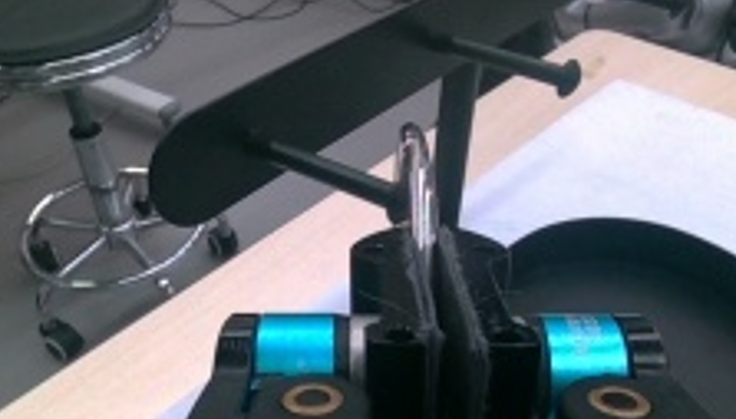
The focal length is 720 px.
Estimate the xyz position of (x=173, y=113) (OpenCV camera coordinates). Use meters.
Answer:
(-0.443, -0.214, 1.654)

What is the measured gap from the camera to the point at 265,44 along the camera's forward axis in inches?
78.81

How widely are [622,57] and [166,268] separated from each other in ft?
2.924

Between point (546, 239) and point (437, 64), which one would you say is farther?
point (546, 239)

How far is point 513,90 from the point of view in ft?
1.838

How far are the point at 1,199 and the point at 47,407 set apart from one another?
1.295 m

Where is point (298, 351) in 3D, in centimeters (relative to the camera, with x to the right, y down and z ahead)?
(-0.9, 1.8, 8.9)

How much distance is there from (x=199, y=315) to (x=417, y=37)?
245 millimetres

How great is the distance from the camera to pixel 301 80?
0.523ft

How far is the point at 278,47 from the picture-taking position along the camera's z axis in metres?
1.989

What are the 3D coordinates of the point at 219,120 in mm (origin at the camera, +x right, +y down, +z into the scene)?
(-29, -17, 144)

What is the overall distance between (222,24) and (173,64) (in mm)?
258

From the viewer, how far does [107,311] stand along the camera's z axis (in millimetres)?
1202

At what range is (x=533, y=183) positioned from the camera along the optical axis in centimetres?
45.4

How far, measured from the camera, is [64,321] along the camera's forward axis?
114.3 cm

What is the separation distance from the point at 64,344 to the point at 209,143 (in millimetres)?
1102

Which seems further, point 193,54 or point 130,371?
point 193,54

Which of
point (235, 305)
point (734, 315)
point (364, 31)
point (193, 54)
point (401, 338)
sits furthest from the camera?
point (193, 54)

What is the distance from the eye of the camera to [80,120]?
42.95 inches

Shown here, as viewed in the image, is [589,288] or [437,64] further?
[589,288]

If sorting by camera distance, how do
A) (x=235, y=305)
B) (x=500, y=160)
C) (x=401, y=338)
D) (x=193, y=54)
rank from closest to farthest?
(x=401, y=338) → (x=235, y=305) → (x=500, y=160) → (x=193, y=54)

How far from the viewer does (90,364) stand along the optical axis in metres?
0.357

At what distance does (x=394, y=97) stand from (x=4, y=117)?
1786 mm
